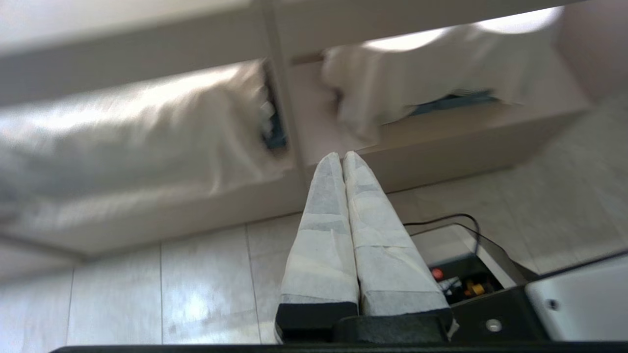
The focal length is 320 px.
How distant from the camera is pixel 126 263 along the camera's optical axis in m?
1.172

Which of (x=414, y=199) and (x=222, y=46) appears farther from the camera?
(x=414, y=199)

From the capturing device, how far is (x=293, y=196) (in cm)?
102.4

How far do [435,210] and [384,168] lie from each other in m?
0.386

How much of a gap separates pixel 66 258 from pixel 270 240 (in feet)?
2.249

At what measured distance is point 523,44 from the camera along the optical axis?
0.700 meters

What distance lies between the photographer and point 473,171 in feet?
3.929

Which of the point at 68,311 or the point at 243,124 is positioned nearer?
the point at 243,124

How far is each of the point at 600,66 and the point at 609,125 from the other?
2.210 ft

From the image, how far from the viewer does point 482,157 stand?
3.505 feet

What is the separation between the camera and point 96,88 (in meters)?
0.454

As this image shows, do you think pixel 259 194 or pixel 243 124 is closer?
pixel 243 124

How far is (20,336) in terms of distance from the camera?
1105 mm

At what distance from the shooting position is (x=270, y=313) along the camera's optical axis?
3.625ft

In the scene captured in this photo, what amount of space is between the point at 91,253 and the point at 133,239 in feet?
0.631

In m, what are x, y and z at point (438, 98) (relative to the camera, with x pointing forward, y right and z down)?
(0.837, 0.324, -0.216)

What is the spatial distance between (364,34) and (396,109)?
14.60 inches

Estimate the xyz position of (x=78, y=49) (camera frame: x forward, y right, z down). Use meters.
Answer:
(0.394, -0.295, -0.163)

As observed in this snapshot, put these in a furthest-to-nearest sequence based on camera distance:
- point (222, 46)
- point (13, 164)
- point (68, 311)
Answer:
point (68, 311), point (13, 164), point (222, 46)

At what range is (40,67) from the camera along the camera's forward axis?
15.97 inches

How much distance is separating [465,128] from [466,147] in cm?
9.7

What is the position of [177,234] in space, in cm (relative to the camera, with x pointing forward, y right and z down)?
(113.6, -49.4, 19.5)

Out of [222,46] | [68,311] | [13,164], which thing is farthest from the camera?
[68,311]
